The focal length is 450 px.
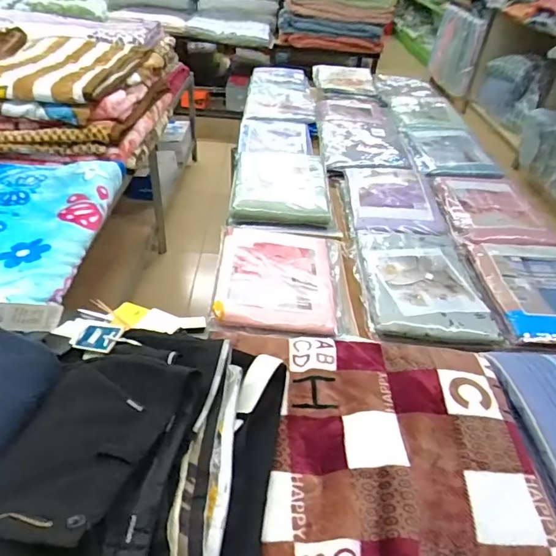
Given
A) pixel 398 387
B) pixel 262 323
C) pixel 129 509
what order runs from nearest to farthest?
pixel 129 509, pixel 398 387, pixel 262 323

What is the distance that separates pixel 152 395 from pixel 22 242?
0.767m

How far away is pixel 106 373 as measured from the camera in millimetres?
519

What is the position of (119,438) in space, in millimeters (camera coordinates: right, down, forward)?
(-158, 160, 445)

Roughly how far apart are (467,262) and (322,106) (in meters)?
1.420

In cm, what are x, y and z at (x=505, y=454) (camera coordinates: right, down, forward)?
(29.8, 23.1, 58.4)

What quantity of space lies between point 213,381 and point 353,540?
9.13 inches

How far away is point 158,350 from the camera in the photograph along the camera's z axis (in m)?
0.542

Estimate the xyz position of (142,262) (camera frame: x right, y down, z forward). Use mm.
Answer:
(-525, -58, 1737)

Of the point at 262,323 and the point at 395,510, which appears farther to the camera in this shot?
the point at 262,323

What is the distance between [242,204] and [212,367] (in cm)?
78.2

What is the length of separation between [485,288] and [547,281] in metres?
0.184

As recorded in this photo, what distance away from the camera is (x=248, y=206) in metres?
1.235

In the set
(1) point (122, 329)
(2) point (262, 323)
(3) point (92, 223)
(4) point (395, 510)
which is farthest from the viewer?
(3) point (92, 223)

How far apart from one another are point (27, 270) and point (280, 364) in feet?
2.065

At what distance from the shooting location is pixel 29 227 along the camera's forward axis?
1098 mm

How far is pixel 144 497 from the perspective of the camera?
41.4cm

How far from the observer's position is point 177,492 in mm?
437

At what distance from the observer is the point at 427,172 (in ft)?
5.358

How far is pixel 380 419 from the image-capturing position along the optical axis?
0.613 m

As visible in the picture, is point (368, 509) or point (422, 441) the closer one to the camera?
point (368, 509)

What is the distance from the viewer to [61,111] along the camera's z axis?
131.1 centimetres

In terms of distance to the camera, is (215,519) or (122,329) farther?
(122,329)
